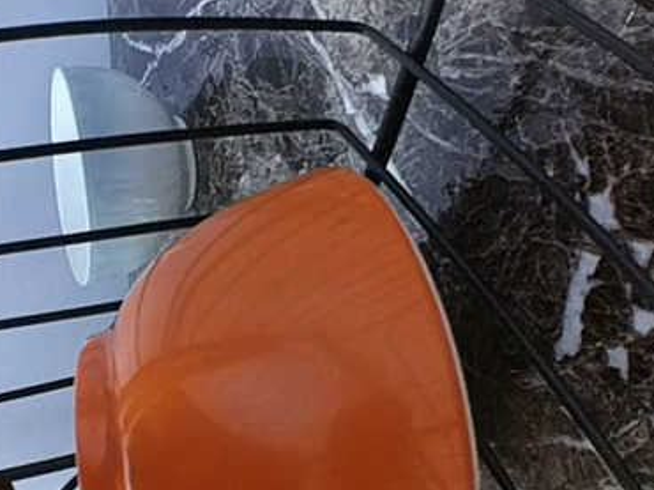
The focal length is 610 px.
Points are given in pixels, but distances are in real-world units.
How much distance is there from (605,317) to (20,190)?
0.489 metres

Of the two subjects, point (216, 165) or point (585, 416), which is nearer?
point (585, 416)

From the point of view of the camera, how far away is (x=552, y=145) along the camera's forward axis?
0.400 feet

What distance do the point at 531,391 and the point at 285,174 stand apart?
0.126 m

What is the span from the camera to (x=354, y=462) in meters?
0.076

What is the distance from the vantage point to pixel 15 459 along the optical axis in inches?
20.62

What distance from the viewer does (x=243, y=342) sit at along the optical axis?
0.083 metres

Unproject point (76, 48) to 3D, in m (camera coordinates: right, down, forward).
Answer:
(-0.216, -0.173, 0.479)

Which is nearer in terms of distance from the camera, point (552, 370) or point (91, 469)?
point (91, 469)

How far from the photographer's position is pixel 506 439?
146 mm

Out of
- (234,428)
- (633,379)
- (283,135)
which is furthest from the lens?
(283,135)

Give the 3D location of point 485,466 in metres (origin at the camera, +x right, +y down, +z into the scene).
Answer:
(0.043, 0.058, 0.152)

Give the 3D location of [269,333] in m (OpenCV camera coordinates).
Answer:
(-0.008, 0.012, 0.083)

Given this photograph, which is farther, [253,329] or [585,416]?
[585,416]

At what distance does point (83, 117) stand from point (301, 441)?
0.714ft

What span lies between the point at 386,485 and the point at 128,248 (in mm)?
231

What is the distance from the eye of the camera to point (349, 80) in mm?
181

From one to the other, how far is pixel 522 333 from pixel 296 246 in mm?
70

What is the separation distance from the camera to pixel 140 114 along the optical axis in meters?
0.272

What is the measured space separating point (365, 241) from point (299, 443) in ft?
0.103

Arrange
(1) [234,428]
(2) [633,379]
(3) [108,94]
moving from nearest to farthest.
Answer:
(1) [234,428]
(2) [633,379]
(3) [108,94]

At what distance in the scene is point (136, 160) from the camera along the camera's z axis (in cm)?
26.5

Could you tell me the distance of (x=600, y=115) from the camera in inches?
4.35
